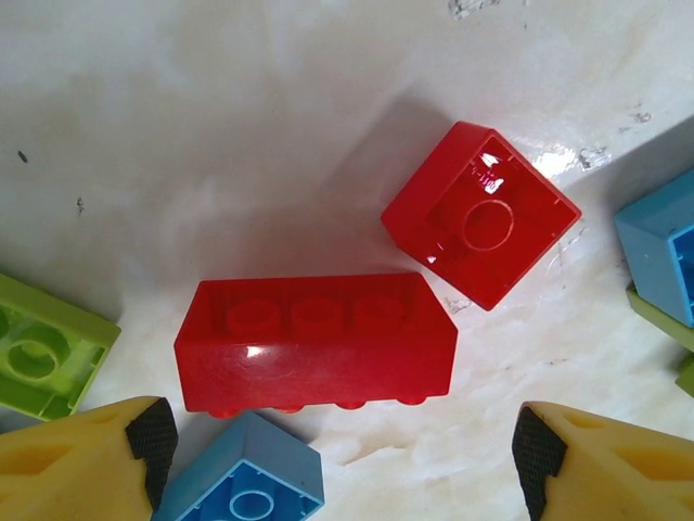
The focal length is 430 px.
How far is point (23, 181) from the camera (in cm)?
10.4
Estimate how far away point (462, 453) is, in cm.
15.9
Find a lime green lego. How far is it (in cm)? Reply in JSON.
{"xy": [56, 344], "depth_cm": 11.0}
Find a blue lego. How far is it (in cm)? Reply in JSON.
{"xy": [256, 474], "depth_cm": 12.5}
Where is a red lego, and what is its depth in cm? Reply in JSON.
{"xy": [478, 216], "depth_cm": 10.0}
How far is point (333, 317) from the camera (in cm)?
10.6
